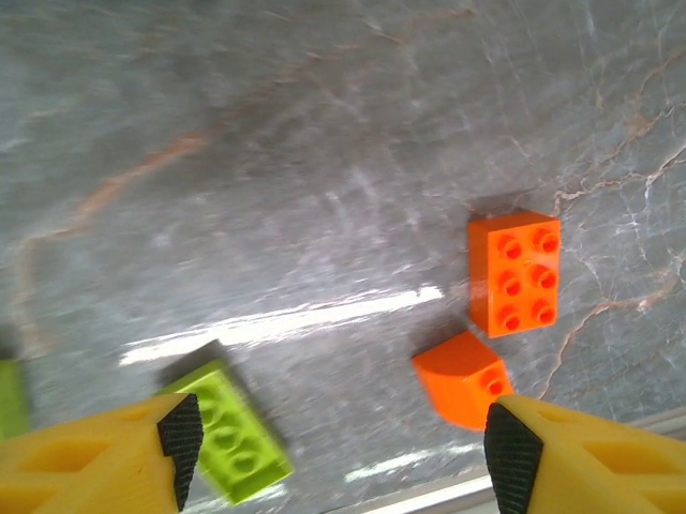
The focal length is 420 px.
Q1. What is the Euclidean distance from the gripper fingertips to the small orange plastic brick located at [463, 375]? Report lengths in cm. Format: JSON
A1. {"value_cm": 9.7}

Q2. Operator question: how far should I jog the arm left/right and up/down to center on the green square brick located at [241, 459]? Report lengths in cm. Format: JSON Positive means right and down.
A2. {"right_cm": -4.5, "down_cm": 9.0}

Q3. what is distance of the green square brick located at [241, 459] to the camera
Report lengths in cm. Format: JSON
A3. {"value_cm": 18.6}

